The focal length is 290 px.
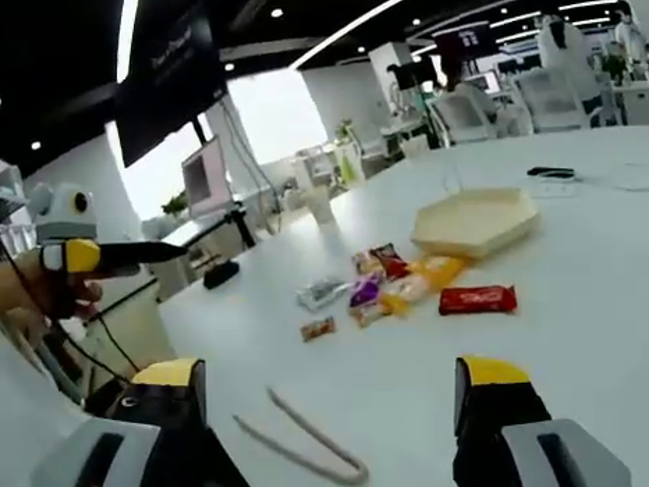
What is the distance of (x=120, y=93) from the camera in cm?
86.0

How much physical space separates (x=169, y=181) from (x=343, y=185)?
2.68 m

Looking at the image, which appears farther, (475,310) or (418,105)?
(418,105)

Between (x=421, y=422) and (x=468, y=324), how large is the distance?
11.5 centimetres

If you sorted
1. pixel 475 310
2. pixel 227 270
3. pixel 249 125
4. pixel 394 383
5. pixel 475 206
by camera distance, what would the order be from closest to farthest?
pixel 394 383, pixel 475 310, pixel 475 206, pixel 227 270, pixel 249 125

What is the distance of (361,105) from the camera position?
5.60m

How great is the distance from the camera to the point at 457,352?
0.24m

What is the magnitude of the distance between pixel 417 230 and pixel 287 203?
14.968 feet

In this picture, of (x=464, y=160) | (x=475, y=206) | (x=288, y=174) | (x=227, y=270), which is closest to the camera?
(x=475, y=206)

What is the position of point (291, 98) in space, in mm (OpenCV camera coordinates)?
(-624, -2698, 4983)

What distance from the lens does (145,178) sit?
142.91 inches

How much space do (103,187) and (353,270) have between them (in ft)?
14.06

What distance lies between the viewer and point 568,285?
22.6cm

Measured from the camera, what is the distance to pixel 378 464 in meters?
0.17

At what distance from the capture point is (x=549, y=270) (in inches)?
10.29

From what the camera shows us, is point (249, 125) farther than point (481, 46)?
Yes

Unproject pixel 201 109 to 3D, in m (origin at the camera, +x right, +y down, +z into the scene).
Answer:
(-0.352, -0.374, 0.718)

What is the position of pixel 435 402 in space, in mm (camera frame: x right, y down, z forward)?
(87, 129, 199)

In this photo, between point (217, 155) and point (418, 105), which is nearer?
point (217, 155)

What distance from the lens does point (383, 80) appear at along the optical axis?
5.36 metres

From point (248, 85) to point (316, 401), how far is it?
212.05 inches

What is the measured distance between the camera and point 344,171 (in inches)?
169.89

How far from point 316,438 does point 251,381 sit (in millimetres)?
125
